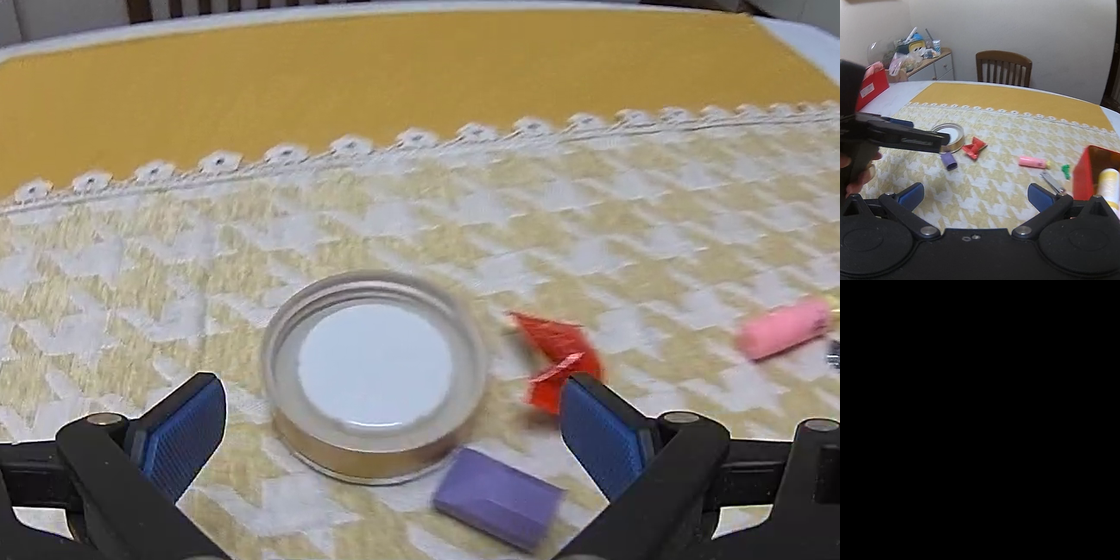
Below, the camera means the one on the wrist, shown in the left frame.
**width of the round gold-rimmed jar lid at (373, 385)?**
about 2.9 inches

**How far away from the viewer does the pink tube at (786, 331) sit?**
about 9.4 inches

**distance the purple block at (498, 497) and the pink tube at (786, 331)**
about 5.9 inches

